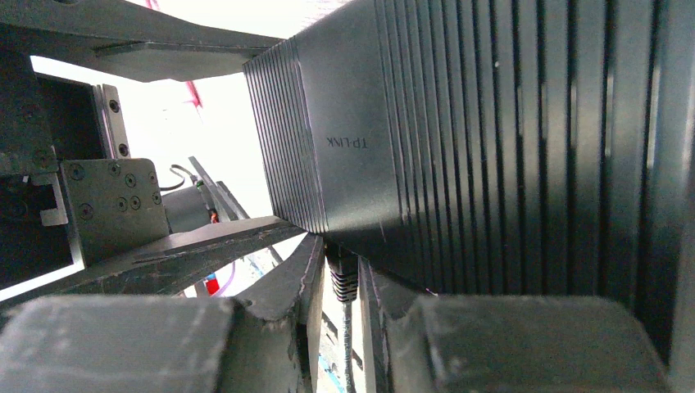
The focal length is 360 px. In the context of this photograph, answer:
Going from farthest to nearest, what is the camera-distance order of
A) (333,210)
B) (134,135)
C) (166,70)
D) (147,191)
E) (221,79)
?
(134,135), (221,79), (147,191), (166,70), (333,210)

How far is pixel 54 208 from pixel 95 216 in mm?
13

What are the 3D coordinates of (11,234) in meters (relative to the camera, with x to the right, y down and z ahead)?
(-0.113, 0.012, 0.118)

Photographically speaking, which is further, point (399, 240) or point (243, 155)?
point (243, 155)

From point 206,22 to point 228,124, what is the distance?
8.0 cm

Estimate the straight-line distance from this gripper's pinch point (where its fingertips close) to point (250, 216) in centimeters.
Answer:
22.2

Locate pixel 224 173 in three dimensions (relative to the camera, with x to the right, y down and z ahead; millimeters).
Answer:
(-138, -26, 393)

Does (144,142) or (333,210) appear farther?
(144,142)

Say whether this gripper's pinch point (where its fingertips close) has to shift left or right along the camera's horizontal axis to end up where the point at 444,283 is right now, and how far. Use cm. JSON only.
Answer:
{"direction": "right", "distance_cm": 2.4}

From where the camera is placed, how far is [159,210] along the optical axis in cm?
16.6

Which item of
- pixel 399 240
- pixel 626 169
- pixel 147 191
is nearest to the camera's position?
pixel 626 169

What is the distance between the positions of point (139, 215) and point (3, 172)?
0.05 m

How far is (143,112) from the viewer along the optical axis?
66.7 centimetres

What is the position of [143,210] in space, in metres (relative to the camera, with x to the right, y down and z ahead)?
(-0.092, 0.006, 0.156)

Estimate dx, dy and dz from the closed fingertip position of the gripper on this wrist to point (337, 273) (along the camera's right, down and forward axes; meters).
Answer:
(-0.001, 0.011, -0.021)

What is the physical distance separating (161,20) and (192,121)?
363 mm

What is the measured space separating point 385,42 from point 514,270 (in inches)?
1.94

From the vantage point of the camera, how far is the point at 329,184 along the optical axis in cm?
10.6

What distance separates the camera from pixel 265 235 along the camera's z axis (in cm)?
13.9

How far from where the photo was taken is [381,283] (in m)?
0.09

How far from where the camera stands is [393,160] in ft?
0.25

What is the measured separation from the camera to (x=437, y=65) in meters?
0.06

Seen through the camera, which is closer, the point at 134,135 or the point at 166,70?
the point at 166,70

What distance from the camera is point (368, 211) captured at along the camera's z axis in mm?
93

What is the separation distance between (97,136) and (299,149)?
105 mm

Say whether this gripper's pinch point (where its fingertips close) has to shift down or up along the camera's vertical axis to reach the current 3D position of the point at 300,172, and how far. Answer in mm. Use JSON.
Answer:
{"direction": "up", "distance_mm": 26}

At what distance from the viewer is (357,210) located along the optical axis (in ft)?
0.32
